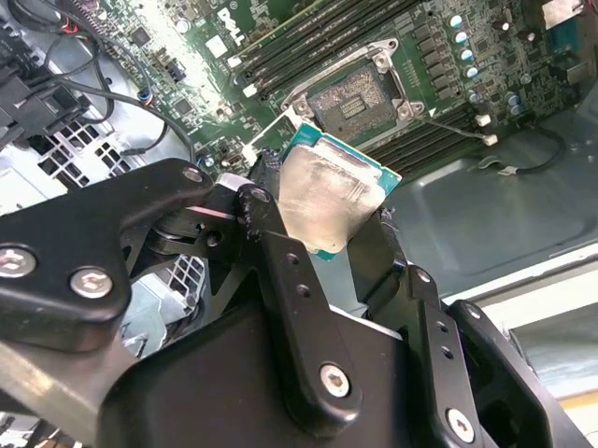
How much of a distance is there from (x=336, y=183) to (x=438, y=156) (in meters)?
0.222

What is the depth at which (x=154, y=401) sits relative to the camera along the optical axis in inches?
2.05

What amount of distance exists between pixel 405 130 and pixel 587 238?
0.158 meters

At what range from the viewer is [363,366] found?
7.7cm

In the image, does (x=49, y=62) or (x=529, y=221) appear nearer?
(x=529, y=221)

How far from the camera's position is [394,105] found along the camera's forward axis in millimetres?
303

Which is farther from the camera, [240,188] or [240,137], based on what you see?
[240,137]

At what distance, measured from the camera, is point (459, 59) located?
282 mm

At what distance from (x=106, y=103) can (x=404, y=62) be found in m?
0.237

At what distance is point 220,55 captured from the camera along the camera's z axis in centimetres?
28.6

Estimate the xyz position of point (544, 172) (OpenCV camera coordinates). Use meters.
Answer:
(0.183, -0.037, 0.271)

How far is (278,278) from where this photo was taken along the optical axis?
0.079 meters

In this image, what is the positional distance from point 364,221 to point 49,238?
0.370 feet

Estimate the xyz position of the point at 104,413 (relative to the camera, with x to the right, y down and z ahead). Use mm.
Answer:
(-27, 27, 52)

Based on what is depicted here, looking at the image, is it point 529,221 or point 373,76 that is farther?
point 373,76

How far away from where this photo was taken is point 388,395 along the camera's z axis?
74 mm

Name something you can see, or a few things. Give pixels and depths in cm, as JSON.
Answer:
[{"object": "thin metal locking lever", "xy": [462, 132], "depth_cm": 31.1}, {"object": "cpu", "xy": [327, 200], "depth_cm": 14.5}]

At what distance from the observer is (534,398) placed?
86 millimetres
